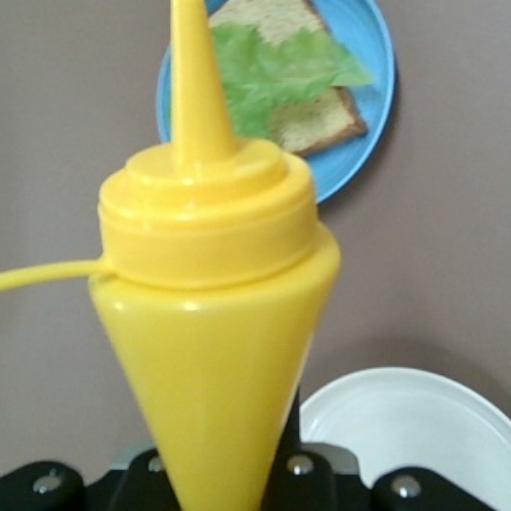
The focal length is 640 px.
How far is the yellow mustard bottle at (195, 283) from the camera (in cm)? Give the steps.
Real size ≈ 3.7 cm
Edge pixels: (104, 258), (318, 317)
Size in the image = √((318 − 104)² + (317 − 258)²) = 222 px
Distance = focal length × real size / size in the image = 640 × 3.7 / 222 = 10.7 cm
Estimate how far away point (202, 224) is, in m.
0.098
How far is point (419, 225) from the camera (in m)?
0.438
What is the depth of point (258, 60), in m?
0.459
